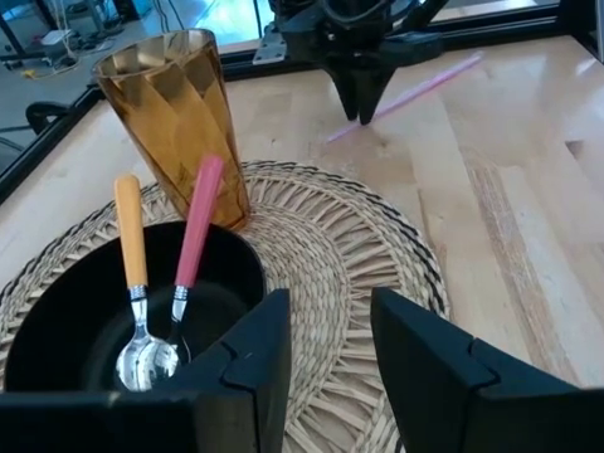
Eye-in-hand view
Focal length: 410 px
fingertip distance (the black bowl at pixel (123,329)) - 24.2 centimetres.
